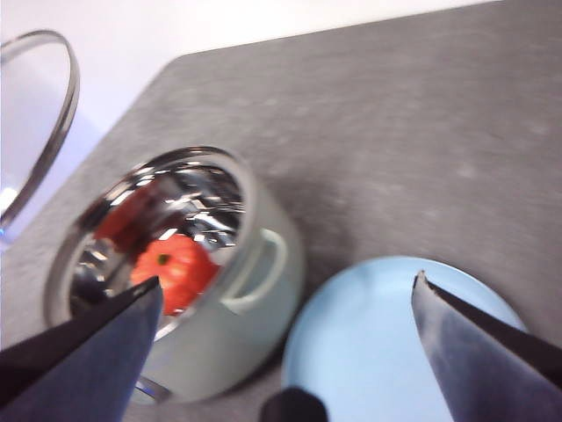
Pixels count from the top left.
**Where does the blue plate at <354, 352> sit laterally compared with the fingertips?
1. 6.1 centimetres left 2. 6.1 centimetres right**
2

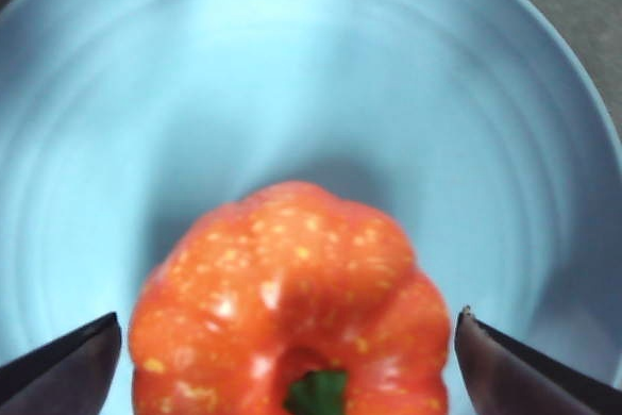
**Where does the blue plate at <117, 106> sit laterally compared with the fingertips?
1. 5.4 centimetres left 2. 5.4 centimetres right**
1

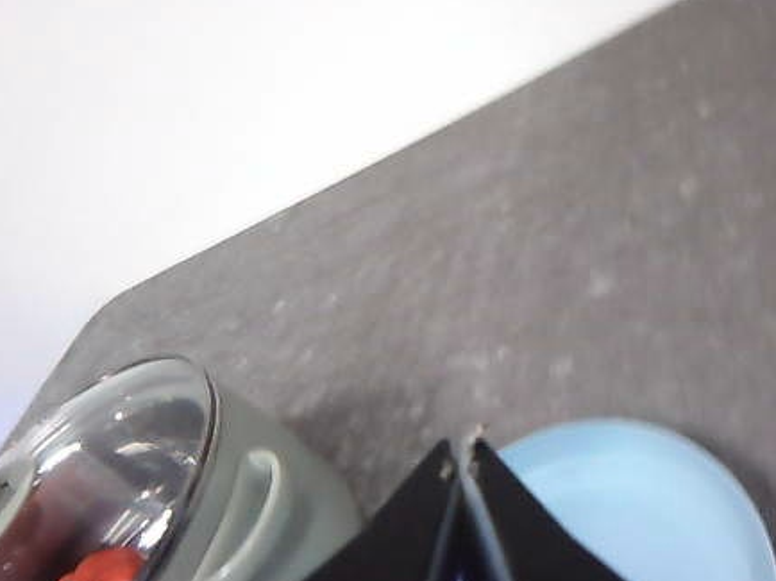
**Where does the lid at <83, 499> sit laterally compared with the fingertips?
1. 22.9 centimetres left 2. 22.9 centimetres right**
1

